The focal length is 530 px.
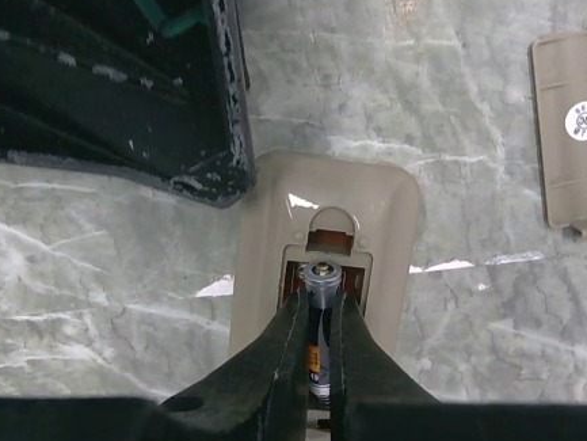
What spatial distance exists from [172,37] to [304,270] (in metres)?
0.075

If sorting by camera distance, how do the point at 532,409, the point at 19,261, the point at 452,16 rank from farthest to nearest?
the point at 19,261, the point at 452,16, the point at 532,409

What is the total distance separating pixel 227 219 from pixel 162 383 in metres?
0.061

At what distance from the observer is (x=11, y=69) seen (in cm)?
8.5

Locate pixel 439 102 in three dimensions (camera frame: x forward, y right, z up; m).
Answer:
(0.152, 0.042, 0.034)

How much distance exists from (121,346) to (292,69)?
102 millimetres

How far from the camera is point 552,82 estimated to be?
147 mm

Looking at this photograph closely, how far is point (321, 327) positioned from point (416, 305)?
3.9 centimetres

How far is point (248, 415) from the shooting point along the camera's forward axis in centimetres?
7.1

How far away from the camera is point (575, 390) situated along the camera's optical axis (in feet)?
0.564

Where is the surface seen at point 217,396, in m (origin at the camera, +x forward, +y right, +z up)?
(0.079, -0.011, -0.026)

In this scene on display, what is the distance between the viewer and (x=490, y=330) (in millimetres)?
168

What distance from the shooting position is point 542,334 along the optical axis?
0.168 meters

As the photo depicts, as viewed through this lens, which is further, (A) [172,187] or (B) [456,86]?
(B) [456,86]

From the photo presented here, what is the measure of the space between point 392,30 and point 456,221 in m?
0.059

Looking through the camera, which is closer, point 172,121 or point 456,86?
point 172,121

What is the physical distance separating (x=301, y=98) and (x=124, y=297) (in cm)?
8.3

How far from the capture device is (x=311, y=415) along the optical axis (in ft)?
0.511

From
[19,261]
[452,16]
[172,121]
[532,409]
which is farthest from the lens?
[19,261]

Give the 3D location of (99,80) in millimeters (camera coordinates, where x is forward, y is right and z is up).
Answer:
(90, -31, 23)

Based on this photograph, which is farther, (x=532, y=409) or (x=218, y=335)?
(x=218, y=335)

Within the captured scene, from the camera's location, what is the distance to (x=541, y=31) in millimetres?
146

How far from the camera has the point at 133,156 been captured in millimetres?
106
